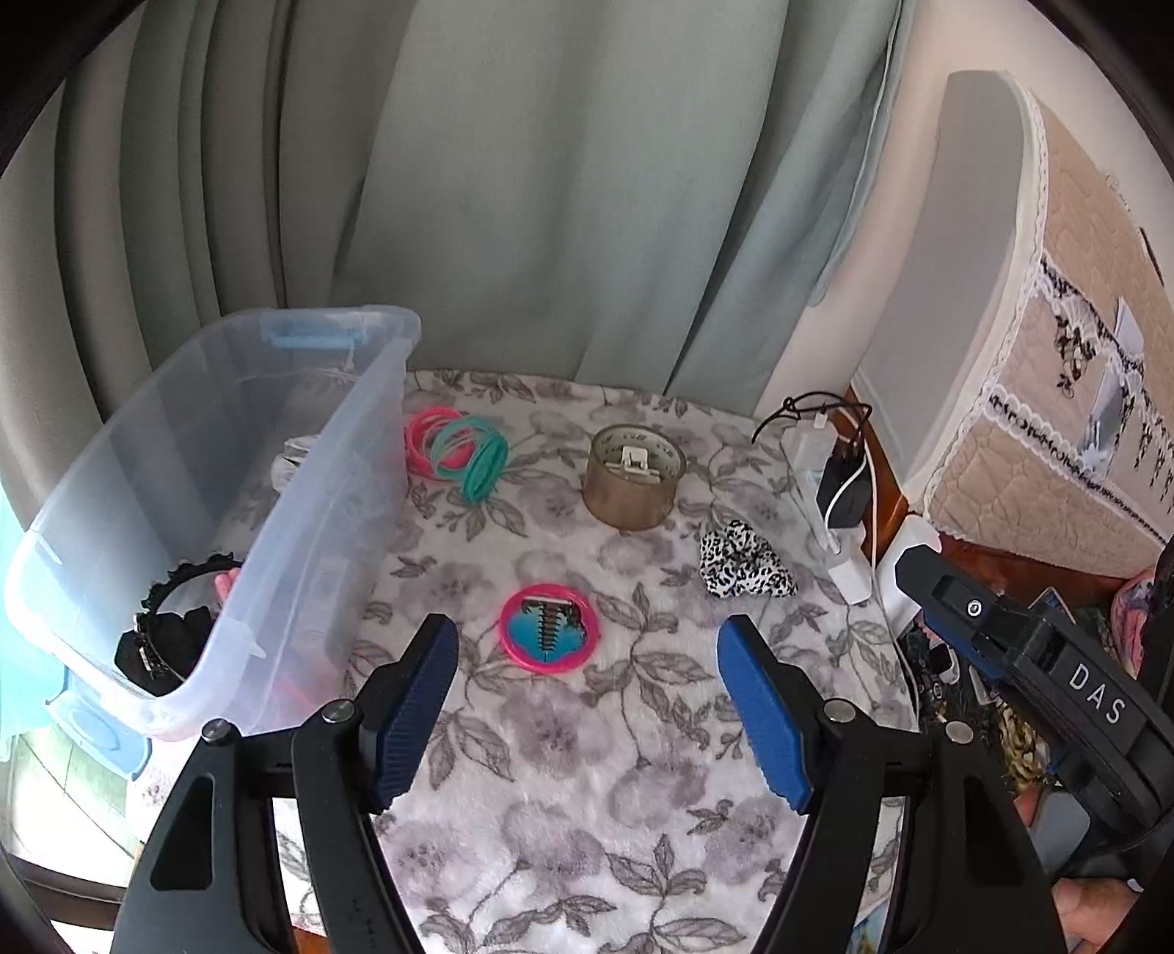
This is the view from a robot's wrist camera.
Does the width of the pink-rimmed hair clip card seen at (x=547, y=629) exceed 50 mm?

yes

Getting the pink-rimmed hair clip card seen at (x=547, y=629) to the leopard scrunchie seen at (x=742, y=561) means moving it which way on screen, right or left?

right

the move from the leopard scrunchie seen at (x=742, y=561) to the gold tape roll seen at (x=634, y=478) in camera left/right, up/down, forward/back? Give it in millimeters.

88 mm to the left, 70 mm up and 29 mm forward

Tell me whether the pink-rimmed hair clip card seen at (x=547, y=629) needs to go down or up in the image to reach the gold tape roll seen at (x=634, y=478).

up

